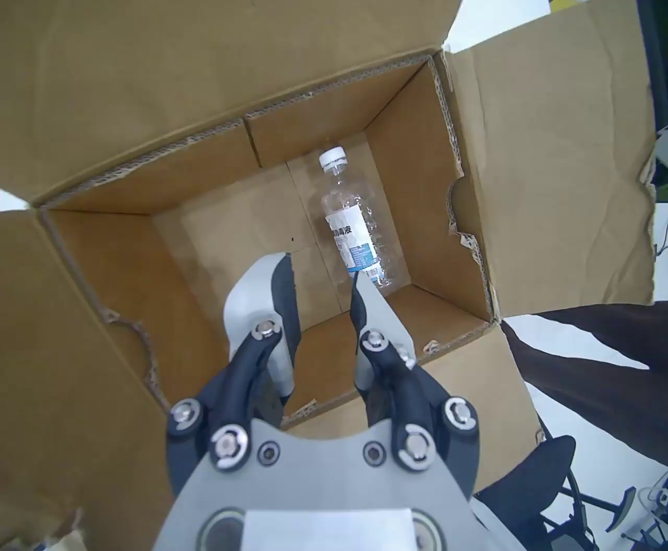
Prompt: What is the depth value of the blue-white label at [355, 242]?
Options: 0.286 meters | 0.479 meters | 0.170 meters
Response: 0.286 meters

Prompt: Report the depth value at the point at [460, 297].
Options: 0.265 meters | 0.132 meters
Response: 0.265 meters

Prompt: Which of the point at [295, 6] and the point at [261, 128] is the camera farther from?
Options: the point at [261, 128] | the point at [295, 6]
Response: the point at [261, 128]

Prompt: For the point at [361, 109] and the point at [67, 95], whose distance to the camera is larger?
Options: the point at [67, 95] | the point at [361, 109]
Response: the point at [361, 109]

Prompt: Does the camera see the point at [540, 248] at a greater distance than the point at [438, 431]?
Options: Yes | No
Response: Yes

